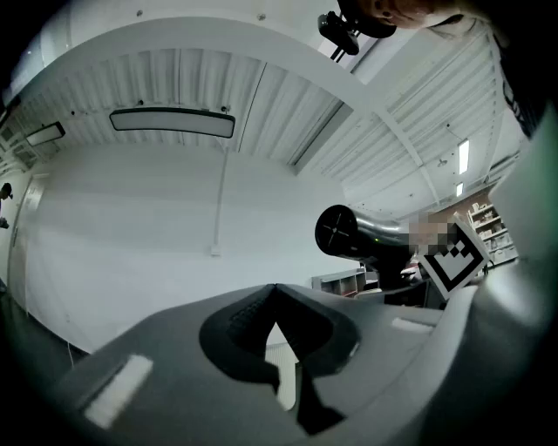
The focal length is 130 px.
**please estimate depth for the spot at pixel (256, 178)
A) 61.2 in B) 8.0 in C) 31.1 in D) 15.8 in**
A)

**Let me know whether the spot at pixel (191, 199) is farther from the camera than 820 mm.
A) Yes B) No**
A)

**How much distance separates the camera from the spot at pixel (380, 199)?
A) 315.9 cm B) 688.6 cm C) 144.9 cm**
A)

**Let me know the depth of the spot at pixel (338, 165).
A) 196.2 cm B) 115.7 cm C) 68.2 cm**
A)

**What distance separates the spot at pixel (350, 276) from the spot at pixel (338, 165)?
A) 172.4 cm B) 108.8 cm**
A)

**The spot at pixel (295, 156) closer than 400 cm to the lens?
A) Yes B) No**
A)

